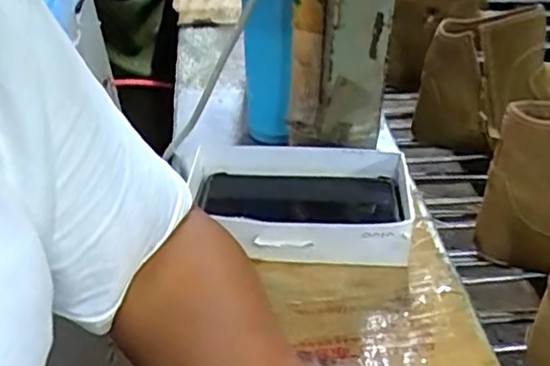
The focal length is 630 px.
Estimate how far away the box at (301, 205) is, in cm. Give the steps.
Edge pixels: (194, 196), (413, 205)
Actual size: about 19.0 cm
Size in the image = sqrt((413 - 194)^2 + (205 - 196)^2) = 219 px
Distance from the camera = focal length * actual size / size in the image = 630 * 19.0 / 219 = 54.7 cm
